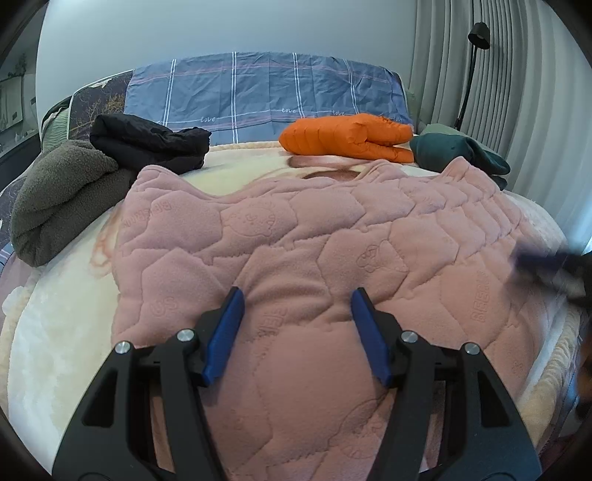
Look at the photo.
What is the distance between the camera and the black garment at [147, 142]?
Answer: Approx. 0.305 metres
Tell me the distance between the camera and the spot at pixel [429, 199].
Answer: Approx. 0.179 metres
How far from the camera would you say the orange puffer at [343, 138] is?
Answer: Approx. 0.421 metres
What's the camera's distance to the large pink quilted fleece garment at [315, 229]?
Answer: Approx. 0.148 metres
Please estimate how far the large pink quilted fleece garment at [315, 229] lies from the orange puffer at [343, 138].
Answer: Approx. 0.342 metres
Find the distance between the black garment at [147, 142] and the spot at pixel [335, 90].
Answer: Approx. 1.001 metres
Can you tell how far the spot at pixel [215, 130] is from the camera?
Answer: Approx. 0.854 metres
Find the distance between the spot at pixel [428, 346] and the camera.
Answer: Approx. 0.068 metres
